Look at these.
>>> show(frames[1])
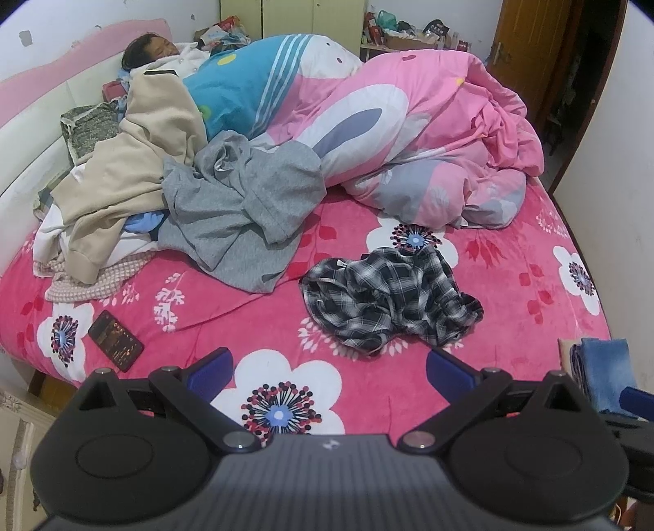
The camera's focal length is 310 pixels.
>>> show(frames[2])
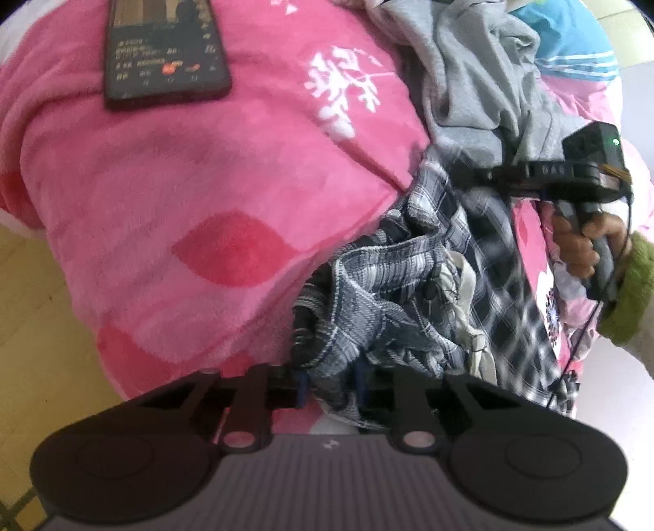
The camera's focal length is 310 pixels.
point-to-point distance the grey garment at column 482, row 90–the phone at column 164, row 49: 33 centimetres.
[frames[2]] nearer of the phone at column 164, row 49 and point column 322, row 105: The phone at column 164, row 49.
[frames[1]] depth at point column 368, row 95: 69 centimetres.
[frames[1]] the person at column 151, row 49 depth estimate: 81 centimetres.
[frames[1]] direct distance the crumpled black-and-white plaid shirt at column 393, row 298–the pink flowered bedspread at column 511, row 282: 39 centimetres.
